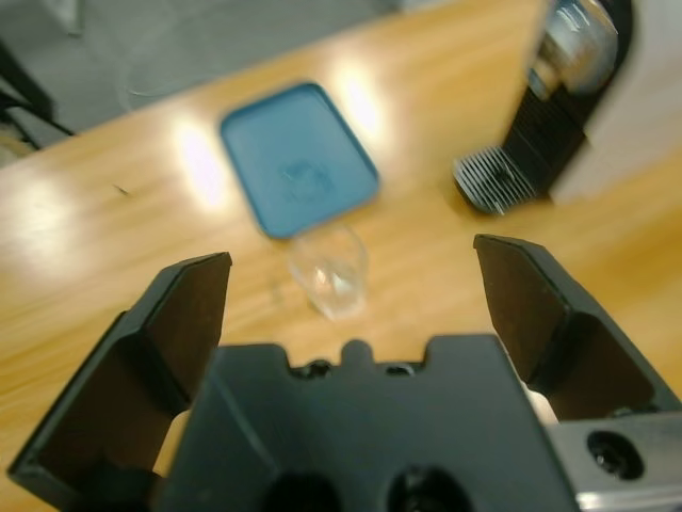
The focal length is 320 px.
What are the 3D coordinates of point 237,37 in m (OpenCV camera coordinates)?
(-0.610, -1.310, 1.726)

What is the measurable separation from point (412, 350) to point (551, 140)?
0.255 metres

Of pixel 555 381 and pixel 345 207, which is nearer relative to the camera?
pixel 555 381

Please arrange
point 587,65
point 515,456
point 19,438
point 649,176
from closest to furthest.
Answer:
point 515,456
point 587,65
point 19,438
point 649,176

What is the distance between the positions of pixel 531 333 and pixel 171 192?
47.9cm

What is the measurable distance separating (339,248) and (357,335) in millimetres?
109

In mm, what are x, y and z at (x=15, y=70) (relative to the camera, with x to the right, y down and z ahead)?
(-1227, -758, 1091)

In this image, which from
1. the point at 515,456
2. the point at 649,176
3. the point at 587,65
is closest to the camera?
the point at 515,456

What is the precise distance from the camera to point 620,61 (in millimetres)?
224

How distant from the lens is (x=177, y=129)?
1.580ft

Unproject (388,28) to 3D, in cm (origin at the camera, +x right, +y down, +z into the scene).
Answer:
(6.8, -41.7, 53.0)

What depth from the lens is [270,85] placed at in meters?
0.500

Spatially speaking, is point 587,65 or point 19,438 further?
point 19,438

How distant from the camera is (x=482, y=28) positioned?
0.510m

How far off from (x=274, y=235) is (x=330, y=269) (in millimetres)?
84

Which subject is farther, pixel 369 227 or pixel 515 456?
pixel 369 227

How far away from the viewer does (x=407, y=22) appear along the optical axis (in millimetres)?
530

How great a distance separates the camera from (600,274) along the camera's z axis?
0.348 m

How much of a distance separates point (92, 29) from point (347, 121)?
8.228 ft

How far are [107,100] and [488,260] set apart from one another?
2202 millimetres

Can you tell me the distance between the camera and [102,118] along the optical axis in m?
1.577

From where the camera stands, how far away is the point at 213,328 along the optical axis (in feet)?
0.340

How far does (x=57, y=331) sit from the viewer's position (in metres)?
0.376
